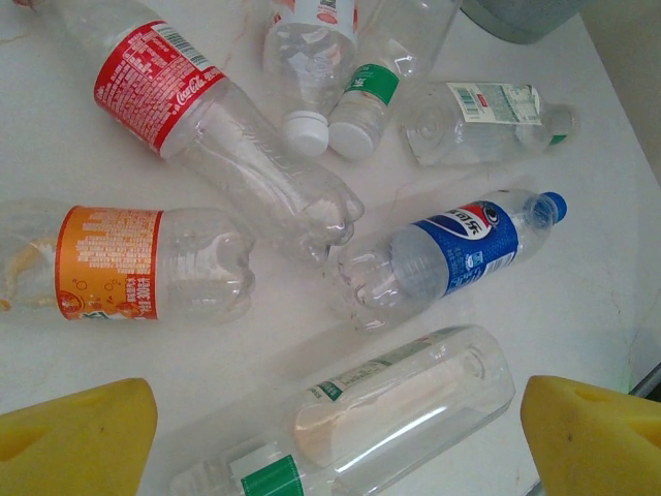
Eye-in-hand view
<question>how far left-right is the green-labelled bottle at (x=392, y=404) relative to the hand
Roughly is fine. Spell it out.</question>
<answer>Three centimetres to the right.</answer>
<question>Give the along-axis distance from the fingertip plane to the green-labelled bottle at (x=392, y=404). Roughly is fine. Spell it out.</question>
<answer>Ten centimetres.</answer>
